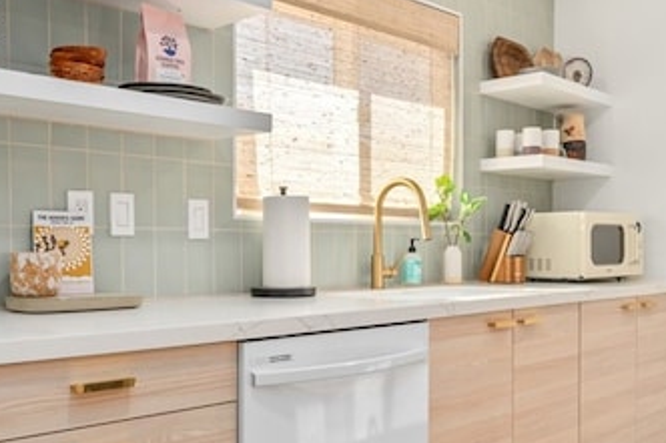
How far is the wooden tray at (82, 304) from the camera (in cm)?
170.7
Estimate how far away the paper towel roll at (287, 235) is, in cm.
217.8
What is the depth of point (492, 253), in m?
3.066
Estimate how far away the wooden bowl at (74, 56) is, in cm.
173.9
